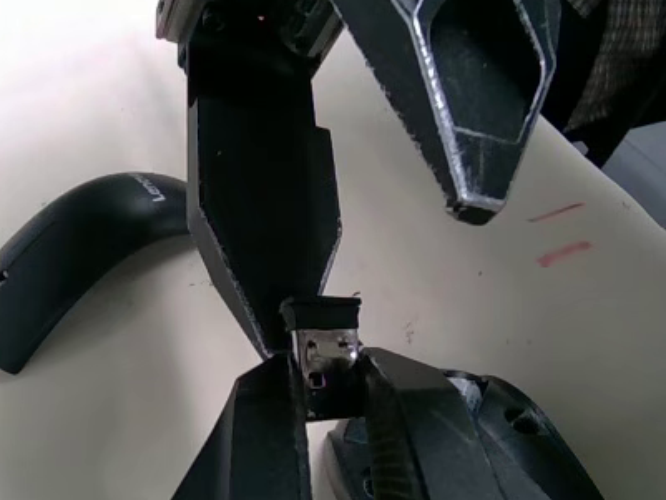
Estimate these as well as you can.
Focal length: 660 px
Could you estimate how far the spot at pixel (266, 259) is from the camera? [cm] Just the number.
12.3
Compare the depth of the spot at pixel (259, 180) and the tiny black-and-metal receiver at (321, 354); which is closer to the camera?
tiny black-and-metal receiver at (321, 354)
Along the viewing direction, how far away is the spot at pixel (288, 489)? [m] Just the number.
0.067
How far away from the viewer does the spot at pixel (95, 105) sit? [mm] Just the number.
365
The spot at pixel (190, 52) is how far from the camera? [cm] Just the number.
13.7
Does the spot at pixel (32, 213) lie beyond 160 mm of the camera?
yes
